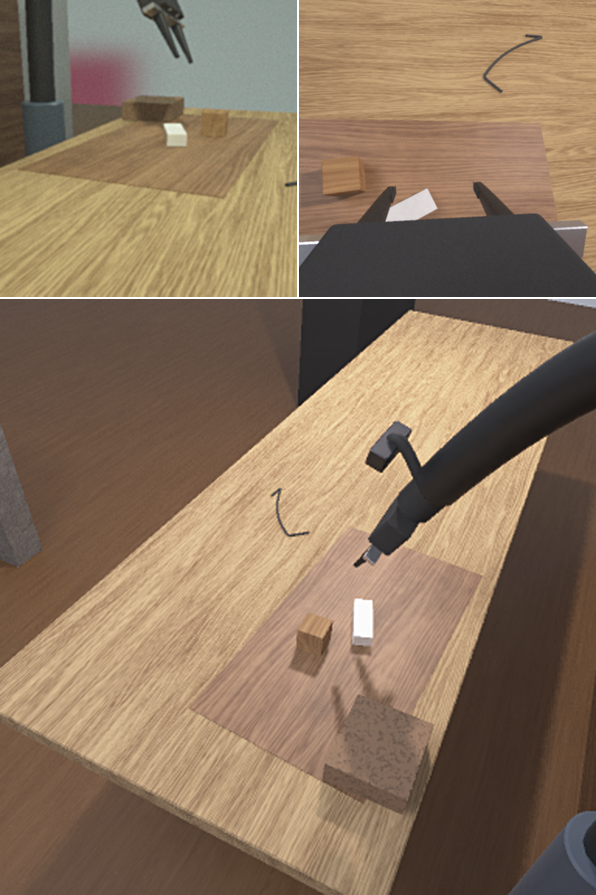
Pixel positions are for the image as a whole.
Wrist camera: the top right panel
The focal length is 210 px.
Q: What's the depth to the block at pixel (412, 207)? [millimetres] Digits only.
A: 245
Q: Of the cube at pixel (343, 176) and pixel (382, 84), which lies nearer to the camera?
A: cube at pixel (343, 176)
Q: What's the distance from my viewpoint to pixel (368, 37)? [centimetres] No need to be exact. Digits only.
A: 31
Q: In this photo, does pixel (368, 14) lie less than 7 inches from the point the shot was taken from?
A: no
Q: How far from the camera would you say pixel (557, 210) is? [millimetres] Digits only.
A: 304
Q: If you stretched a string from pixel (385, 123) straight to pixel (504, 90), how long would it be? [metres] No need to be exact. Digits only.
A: 0.19
